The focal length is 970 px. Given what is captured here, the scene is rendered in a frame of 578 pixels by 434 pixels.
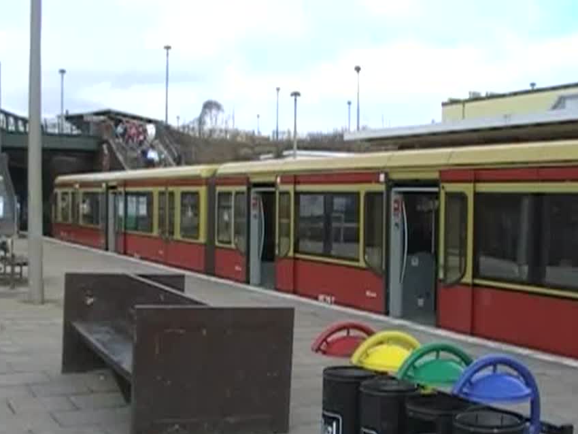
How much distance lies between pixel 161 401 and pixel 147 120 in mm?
59115

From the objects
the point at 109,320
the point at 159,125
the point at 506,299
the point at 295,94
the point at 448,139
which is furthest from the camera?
the point at 159,125

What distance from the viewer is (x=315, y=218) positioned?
15756mm

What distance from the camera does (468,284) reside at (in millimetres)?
11718

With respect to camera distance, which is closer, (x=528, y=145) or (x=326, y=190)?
(x=528, y=145)

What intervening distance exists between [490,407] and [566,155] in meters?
6.50

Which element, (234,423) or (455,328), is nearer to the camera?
(234,423)

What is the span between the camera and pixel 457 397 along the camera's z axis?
433 centimetres

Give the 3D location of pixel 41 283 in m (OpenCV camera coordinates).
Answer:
(-3.73, 1.00, 14.59)

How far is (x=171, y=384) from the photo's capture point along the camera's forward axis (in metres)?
6.49

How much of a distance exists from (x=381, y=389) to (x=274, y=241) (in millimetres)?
13746

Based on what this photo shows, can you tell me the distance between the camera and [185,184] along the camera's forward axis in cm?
2219

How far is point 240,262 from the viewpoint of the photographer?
1901cm

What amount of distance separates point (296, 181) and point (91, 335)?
27.4 feet

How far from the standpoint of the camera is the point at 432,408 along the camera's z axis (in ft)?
13.9

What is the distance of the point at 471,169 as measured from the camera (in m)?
11.6

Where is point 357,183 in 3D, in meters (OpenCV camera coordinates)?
(1.01, -0.50, 14.40)

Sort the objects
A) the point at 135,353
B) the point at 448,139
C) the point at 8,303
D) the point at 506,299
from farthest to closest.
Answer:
the point at 448,139
the point at 8,303
the point at 506,299
the point at 135,353

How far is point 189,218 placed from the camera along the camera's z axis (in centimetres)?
2210

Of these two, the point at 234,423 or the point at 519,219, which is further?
the point at 519,219

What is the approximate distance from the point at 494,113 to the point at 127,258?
14.4 metres

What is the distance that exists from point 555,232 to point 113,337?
4.88 m

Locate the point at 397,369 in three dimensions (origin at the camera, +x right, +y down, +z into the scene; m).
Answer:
(0.58, 0.81, 5.19)
